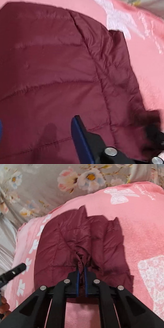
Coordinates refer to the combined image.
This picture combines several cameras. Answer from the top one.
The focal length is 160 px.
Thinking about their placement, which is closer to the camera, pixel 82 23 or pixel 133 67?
pixel 82 23

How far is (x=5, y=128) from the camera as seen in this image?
0.475 ft

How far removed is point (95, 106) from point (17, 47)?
0.115 metres

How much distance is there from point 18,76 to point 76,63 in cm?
7.4

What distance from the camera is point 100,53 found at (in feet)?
0.789

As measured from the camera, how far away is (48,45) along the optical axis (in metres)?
0.200

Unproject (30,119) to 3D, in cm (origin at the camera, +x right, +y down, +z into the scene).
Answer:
(-4.9, 3.7, 14.9)

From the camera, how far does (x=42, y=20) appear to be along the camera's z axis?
220 mm

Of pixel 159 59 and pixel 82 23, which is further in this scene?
pixel 159 59

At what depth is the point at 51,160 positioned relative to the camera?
136 mm

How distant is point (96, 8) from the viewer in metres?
0.583

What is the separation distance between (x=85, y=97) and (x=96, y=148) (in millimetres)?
99

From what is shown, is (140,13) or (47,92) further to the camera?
(140,13)

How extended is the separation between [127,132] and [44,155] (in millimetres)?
104

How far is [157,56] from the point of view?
605 mm

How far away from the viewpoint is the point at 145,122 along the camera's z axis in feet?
0.672

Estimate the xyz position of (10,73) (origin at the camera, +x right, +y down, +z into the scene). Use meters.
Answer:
(-0.079, -0.009, 0.170)
